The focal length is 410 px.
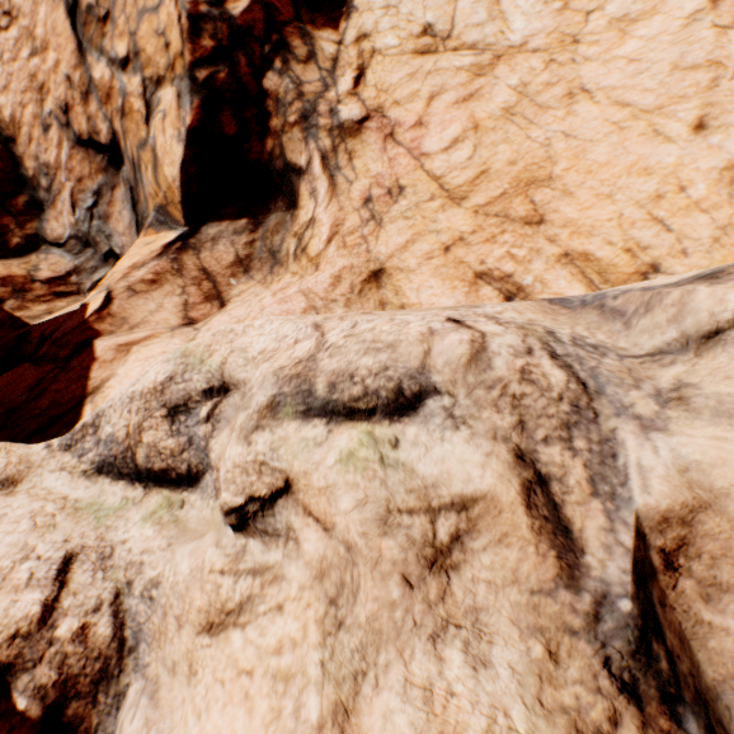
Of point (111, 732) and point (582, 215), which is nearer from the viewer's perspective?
point (111, 732)

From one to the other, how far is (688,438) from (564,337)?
87 centimetres

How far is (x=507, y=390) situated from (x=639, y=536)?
97 cm

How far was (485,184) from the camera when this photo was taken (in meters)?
8.14

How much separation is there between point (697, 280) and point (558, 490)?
1.59 metres

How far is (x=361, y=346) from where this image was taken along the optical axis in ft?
9.91

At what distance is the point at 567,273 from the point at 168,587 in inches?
286

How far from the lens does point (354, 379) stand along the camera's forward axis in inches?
114

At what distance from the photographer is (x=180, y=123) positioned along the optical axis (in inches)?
387

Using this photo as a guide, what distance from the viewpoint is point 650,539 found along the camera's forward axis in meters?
2.14

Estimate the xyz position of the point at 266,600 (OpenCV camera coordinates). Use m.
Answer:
(-0.73, 1.67, 2.96)

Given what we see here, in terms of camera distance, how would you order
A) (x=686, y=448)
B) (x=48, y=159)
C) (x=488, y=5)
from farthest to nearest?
(x=48, y=159) > (x=488, y=5) > (x=686, y=448)

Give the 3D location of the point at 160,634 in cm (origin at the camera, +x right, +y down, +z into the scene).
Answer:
(-177, 228, 350)

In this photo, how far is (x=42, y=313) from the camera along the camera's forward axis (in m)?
12.1

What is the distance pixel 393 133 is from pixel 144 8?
7722 mm

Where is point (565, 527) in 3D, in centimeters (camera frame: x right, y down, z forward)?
(100, 81, 213)

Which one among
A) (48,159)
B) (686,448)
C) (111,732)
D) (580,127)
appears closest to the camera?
(686,448)

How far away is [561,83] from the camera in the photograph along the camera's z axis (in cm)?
872

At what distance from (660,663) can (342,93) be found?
1180 centimetres

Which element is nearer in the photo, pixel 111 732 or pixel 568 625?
pixel 568 625

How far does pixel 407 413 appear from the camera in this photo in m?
2.70

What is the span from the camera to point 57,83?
1264cm

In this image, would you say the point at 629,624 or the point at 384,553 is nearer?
the point at 629,624
